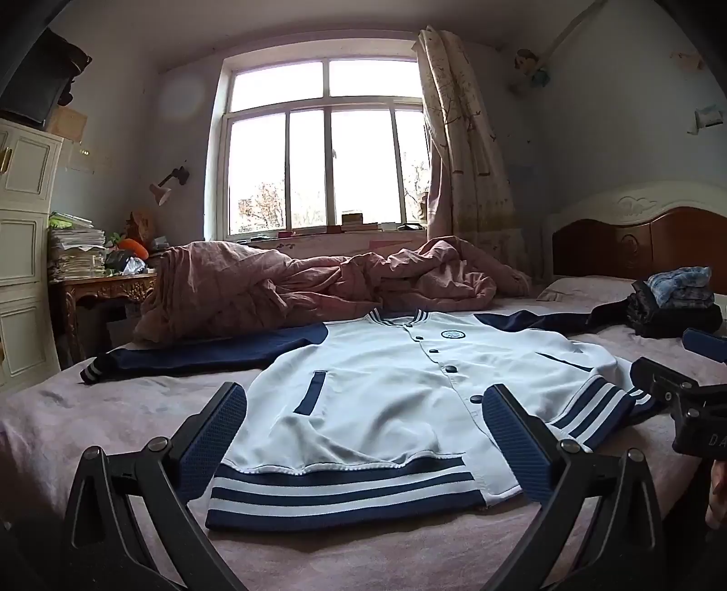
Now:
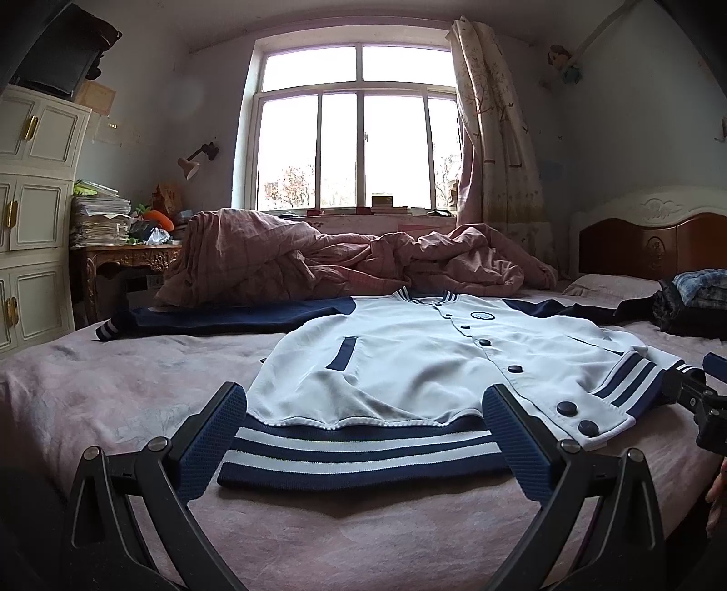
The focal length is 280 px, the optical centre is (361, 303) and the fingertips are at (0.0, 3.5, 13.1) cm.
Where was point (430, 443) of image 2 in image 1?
[386, 485]
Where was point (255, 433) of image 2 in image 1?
[232, 482]
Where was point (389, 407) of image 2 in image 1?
[350, 451]
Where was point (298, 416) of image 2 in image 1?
[269, 464]
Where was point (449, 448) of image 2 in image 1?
[403, 490]
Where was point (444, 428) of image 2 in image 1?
[400, 470]
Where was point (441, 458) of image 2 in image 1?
[395, 501]
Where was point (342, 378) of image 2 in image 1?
[308, 424]
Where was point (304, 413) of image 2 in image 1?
[274, 461]
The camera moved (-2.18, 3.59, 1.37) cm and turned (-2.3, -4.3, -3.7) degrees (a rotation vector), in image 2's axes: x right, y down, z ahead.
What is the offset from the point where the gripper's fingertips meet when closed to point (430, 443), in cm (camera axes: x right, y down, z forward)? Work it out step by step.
Same point in image 1: (386, 485)
Lens distortion: too large to triangulate
Depth: about 16.0 cm
Right of the camera: about 4.4 cm
Down from the camera: about 9.0 cm
From the fingertips = (right, down, depth) - fingertips = (4.4, 9.0, 16.0) - (0.0, 3.5, 13.1) = (4.4, 5.5, 2.9) cm
Would the fingertips close on that exact spot? no
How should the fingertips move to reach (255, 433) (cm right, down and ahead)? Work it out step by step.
Same point in image 1: (232, 482)
Lens distortion: too large to triangulate
Depth: about 16.0 cm
Right of the camera: about -7.0 cm
Down from the camera: about 8.6 cm
From the fingertips = (right, down, depth) - fingertips = (-7.0, 8.6, 16.0) - (0.0, 3.5, 13.1) = (-7.0, 5.1, 2.9) cm
Would the fingertips close on that exact spot? no
